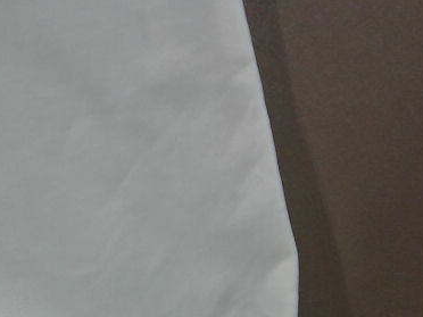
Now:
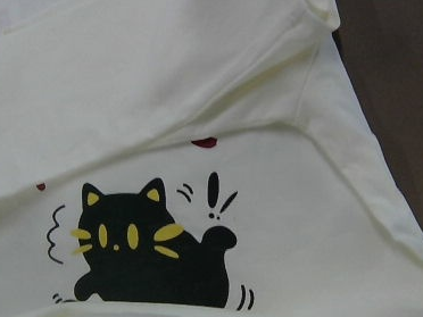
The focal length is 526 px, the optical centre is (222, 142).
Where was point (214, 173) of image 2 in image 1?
out of view
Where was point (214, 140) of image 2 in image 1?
out of view
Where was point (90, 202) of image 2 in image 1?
out of view
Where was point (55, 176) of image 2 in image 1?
out of view
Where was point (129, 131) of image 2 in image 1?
out of view
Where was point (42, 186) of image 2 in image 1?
out of view
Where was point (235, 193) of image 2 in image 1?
out of view
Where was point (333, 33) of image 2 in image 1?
out of view
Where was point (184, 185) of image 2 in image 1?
out of view
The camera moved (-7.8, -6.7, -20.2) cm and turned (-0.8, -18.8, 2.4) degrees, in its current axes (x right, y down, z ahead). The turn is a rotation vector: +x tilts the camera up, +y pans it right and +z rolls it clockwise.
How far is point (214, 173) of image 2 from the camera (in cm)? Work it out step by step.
Same point in image 1: out of view, so can't triangulate
Depth by eye ≈ 40.5 cm
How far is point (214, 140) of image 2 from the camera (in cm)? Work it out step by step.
Same point in image 1: out of view, so can't triangulate
Depth by eye ≈ 40.4 cm
